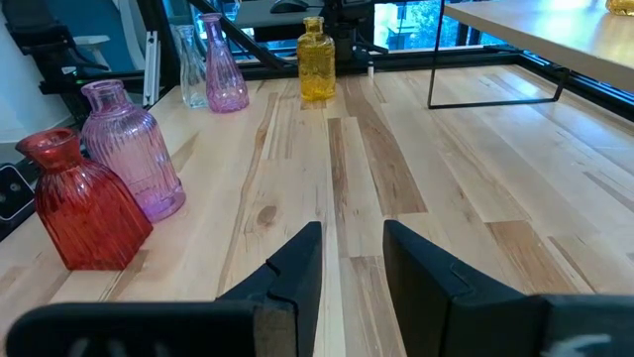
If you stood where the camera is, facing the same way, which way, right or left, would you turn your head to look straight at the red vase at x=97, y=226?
left
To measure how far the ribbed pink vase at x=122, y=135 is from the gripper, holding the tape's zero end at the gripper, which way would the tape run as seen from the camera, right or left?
left
